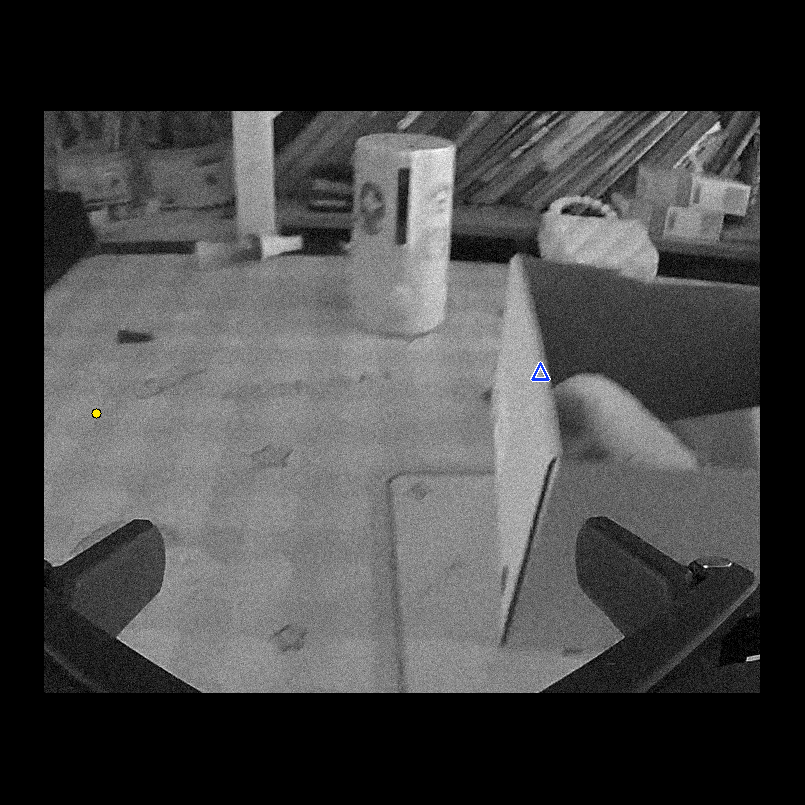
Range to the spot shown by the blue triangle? 27 cm
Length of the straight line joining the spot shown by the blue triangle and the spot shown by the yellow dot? 32 cm
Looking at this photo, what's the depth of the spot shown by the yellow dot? 43 cm
